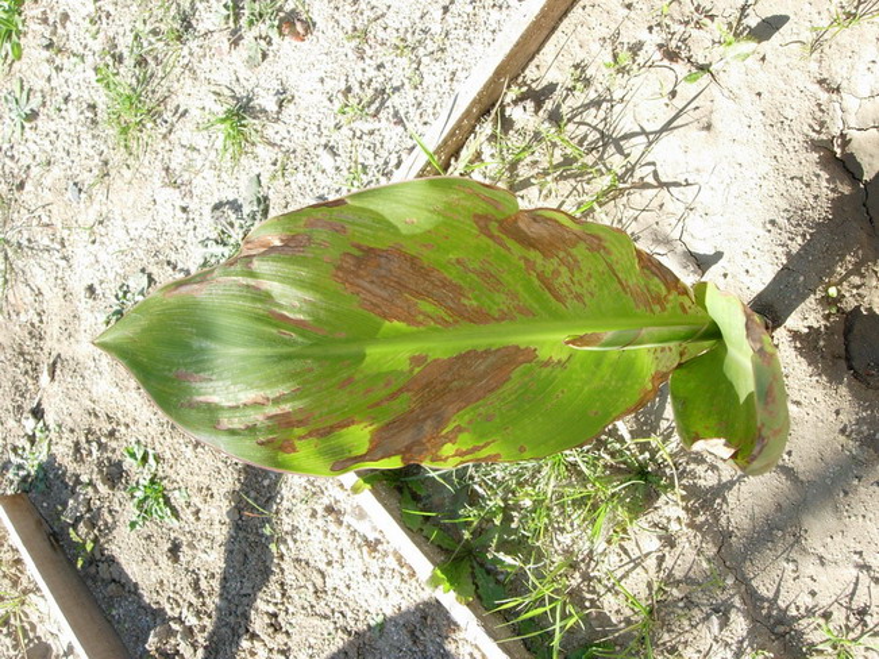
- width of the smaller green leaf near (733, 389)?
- 7.4 cm.
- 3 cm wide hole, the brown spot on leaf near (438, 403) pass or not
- No.
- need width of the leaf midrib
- 1.0 cm.
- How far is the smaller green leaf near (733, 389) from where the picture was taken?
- 70.2 cm.
